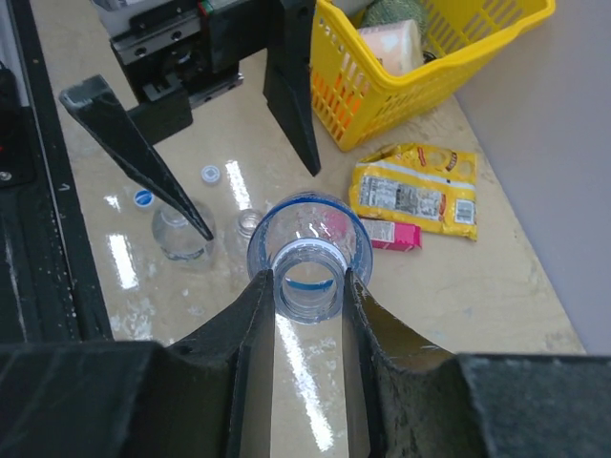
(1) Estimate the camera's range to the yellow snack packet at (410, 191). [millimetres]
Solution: Approximately 634 mm.
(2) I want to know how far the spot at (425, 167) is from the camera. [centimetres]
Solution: Estimated at 64.9 cm.
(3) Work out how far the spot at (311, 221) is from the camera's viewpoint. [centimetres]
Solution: 18.1 cm.
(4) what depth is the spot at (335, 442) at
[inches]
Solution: Looks like 20.8 in.
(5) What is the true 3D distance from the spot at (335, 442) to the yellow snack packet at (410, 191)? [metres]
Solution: Looks like 0.405 m.
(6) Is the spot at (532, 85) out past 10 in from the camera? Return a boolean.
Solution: true
